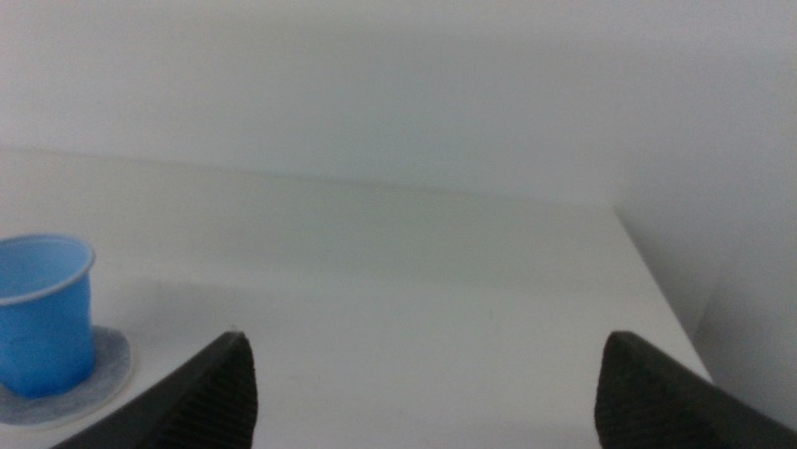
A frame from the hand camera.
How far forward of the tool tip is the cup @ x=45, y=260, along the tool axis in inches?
8.2 in
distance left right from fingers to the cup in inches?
Left 8.6 in
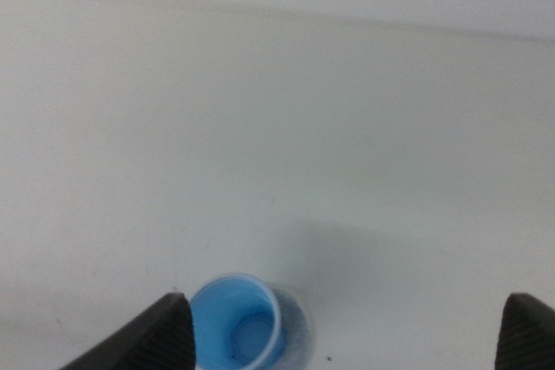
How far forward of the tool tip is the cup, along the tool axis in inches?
9.7 in
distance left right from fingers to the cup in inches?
Left 2.8 in
